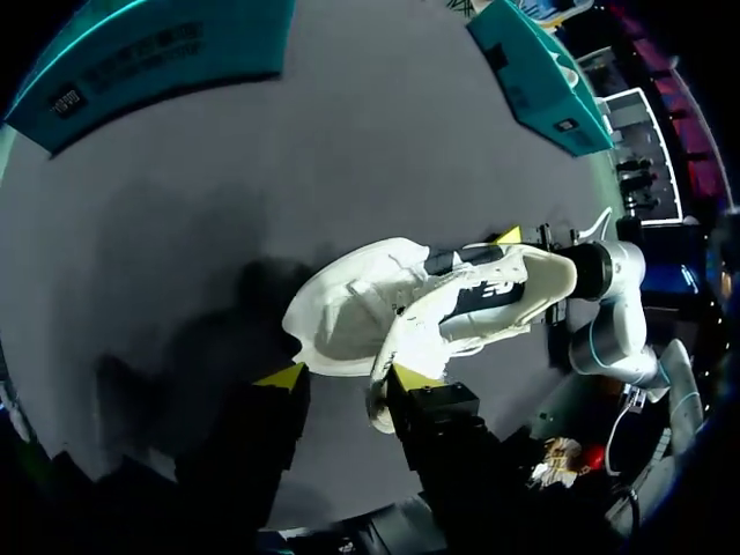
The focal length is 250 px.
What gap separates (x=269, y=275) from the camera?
20.4 centimetres

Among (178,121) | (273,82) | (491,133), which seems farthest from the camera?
(491,133)

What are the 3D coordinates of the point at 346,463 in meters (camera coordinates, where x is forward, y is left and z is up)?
(0.233, 0.017, -0.225)

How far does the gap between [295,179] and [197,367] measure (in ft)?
0.653

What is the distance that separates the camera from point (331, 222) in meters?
0.219

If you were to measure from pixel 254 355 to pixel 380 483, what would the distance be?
0.842 ft

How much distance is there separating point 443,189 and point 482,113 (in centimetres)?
18.3

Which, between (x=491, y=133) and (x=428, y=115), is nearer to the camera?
(x=428, y=115)

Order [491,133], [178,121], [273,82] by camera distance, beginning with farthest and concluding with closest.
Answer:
[491,133] > [273,82] > [178,121]

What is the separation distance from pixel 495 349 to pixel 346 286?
256 mm

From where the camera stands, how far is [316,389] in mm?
220

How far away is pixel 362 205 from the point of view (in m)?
0.229

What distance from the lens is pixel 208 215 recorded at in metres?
0.182

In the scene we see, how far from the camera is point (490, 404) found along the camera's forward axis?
308mm

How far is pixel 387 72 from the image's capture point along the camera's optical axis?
0.231 m

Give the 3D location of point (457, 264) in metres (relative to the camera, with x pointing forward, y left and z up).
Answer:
(0.190, -0.080, 0.010)

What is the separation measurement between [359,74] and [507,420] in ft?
1.918

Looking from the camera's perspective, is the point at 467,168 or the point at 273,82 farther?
the point at 467,168

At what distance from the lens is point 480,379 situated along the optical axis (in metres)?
0.294

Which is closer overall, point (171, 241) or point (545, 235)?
point (171, 241)

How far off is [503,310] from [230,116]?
35.1 cm

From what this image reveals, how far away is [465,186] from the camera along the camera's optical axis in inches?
10.67

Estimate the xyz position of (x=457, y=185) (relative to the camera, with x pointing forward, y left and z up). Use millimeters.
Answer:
(267, -118, 111)
